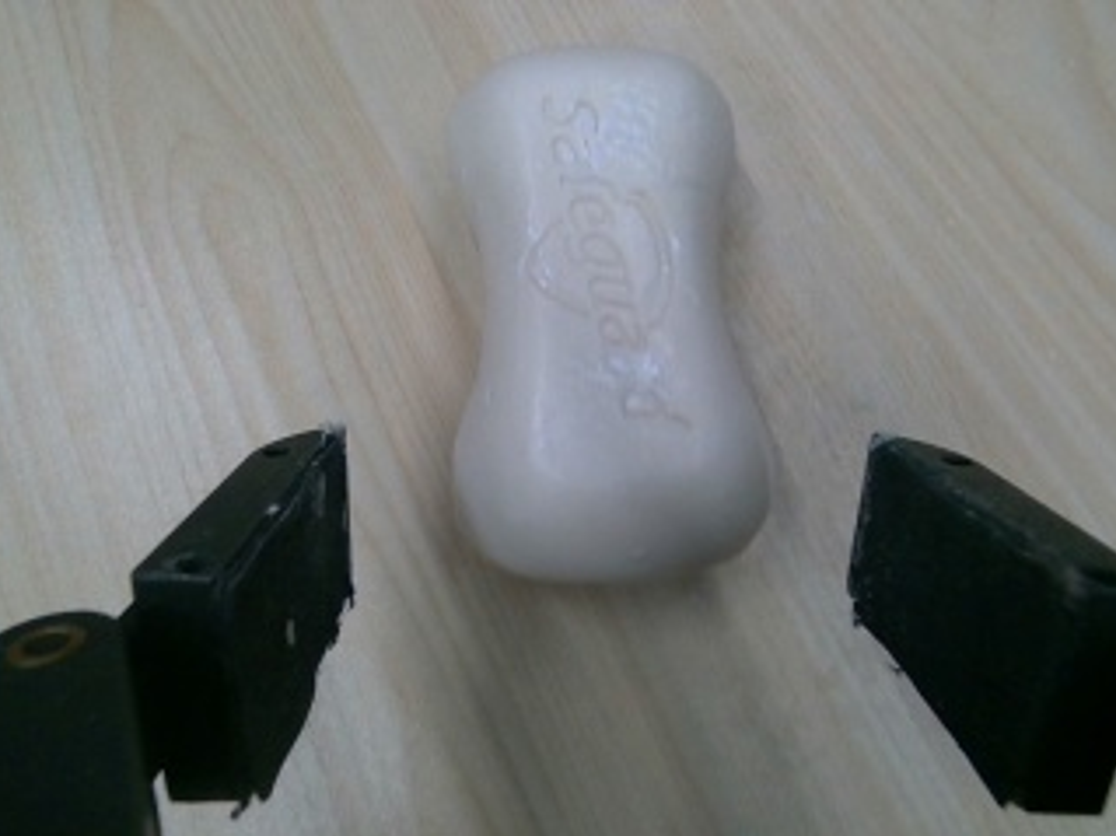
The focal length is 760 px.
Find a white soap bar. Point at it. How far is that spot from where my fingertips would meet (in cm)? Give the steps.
Where the fingertips would meet: at (587, 463), depth: about 11.2 cm
White soap bar: at (613, 449), depth: about 11.1 cm
Ahead = object depth - fingertip depth = 11.1 - 11.2 = -0.1 cm
Right of the fingertips: about 0.4 cm
Down from the fingertips: about -0.2 cm
Straight-line distance = sqrt(ahead^2 + right^2 + down^2) = sqrt((-0.1)^2 + 0.4^2 + (-0.2)^2) = 0.5 cm
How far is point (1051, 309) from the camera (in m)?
0.15
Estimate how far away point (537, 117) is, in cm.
12.4
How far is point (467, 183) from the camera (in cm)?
12.8
